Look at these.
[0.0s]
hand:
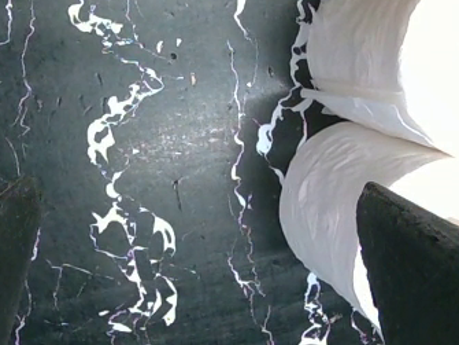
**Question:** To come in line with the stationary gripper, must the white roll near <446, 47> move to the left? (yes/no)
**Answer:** yes

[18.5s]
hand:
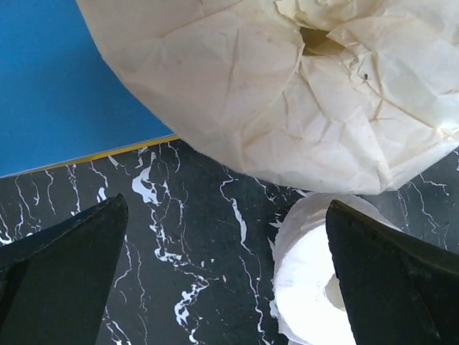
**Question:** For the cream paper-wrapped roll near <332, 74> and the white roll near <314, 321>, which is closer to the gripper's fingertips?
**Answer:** the cream paper-wrapped roll

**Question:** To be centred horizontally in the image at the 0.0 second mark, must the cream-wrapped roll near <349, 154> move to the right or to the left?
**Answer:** left

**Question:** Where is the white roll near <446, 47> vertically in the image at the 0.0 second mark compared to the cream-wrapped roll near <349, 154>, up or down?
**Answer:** up

